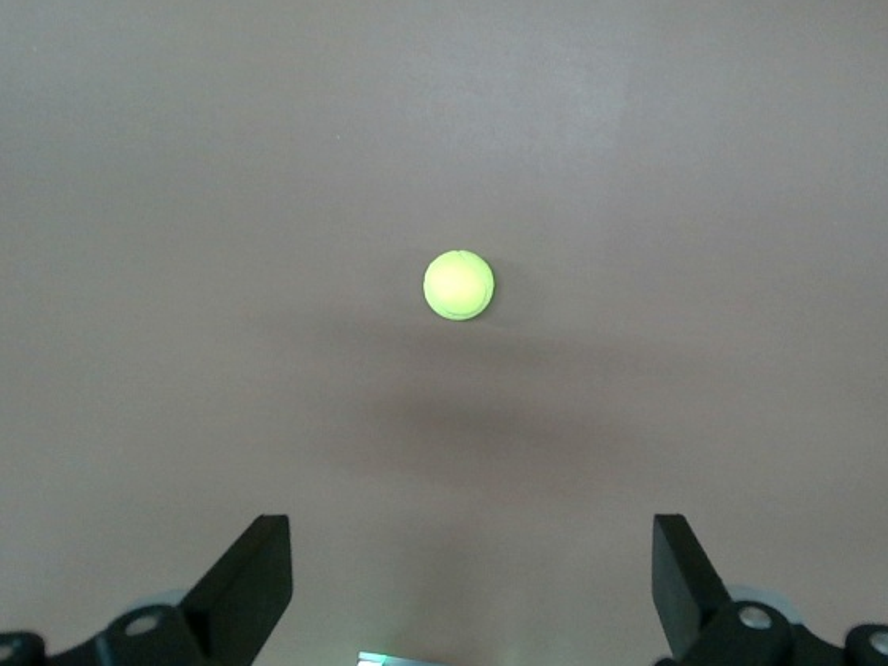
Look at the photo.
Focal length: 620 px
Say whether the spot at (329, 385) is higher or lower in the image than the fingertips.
higher

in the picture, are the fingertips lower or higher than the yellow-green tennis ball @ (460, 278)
lower

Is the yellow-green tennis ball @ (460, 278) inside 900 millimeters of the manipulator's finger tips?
yes

